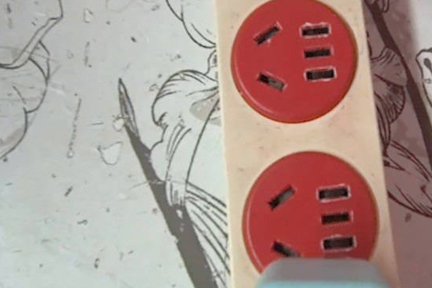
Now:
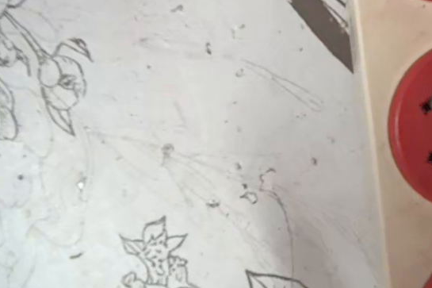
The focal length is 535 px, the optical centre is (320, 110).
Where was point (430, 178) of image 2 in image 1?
out of view
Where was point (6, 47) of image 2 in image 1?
out of view
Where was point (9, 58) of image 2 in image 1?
out of view
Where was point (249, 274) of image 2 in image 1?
out of view
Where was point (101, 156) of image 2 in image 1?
out of view
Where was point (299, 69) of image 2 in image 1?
out of view
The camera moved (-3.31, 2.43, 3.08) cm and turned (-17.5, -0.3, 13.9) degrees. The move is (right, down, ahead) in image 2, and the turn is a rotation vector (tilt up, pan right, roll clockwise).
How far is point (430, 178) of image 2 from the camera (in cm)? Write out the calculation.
Match in image 1: out of view, so can't triangulate
Depth ≈ 12.3 cm
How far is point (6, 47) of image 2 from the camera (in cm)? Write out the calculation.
Match in image 1: out of view, so can't triangulate
Depth ≈ 15.2 cm
